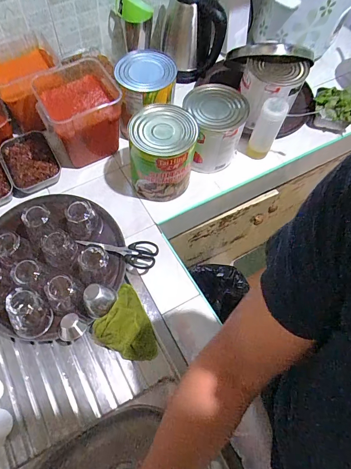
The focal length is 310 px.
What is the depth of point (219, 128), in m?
0.711
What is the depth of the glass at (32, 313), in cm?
62.2
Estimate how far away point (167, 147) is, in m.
0.665
